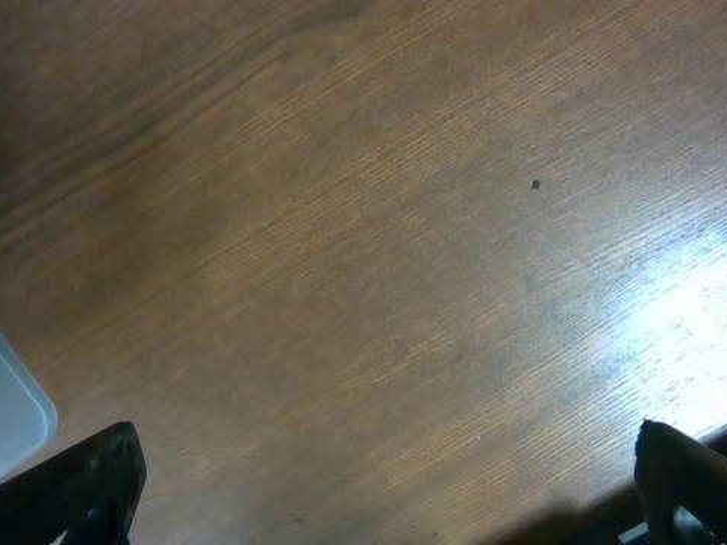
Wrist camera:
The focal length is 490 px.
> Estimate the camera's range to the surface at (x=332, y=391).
28.9 cm.
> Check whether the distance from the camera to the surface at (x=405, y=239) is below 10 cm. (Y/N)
N.
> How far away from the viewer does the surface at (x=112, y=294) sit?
29.1 cm.
